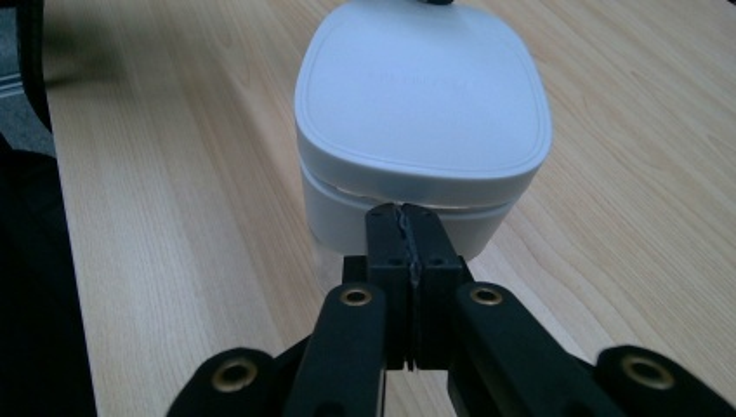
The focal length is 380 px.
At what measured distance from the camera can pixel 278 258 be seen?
8.31 inches

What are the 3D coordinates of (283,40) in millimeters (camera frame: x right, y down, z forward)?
(-68, -136, 306)

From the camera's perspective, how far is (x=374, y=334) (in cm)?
6.1

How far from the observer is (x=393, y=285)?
78mm

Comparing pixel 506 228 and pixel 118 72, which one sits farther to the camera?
pixel 118 72

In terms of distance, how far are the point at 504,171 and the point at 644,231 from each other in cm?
17.9

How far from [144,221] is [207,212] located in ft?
0.11

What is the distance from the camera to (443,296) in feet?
0.25

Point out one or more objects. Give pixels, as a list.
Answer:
- tub (420, 105)

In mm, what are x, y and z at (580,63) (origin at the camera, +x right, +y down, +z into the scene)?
(181, -123, 318)

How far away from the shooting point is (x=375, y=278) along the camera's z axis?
7.9cm

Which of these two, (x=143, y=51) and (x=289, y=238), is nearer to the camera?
(x=289, y=238)

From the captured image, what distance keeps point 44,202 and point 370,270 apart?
270 mm

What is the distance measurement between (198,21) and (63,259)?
0.21 metres

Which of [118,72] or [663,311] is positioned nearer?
[663,311]

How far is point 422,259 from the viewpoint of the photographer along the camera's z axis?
0.258 feet

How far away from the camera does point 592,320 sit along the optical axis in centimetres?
20.4

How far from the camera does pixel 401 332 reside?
0.08 metres
